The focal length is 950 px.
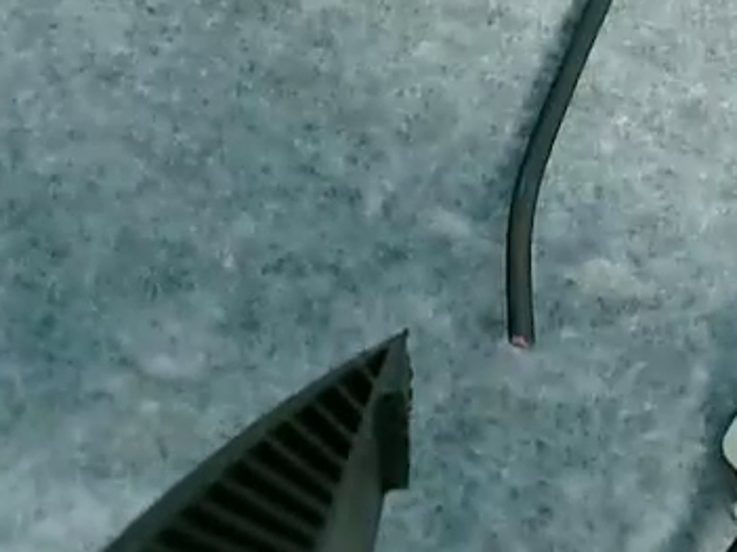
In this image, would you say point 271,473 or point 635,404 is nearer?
point 271,473

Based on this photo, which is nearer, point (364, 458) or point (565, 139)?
point (364, 458)

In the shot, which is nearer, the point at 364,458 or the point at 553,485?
the point at 364,458

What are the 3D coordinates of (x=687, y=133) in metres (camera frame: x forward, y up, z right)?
(0.213, 0.033, 0.074)

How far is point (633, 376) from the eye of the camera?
0.199 metres

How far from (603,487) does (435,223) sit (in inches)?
2.83

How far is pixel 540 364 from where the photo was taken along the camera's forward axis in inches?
8.20

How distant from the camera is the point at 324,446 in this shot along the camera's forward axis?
11.4 cm

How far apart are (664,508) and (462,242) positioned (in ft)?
0.245

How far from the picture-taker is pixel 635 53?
0.223m

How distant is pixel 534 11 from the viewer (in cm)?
22.8

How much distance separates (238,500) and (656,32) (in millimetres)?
167

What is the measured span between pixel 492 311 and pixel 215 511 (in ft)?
0.411

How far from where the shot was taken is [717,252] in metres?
0.202

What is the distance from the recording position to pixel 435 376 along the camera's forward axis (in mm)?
217

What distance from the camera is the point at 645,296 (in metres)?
0.204

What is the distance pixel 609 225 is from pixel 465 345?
4.3cm

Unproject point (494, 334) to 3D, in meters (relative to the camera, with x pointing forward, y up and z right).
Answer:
(0.215, -0.013, 0.029)

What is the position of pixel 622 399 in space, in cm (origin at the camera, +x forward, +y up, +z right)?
(19.8, -2.6, 5.4)

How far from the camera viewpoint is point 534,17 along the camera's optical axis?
0.748 ft
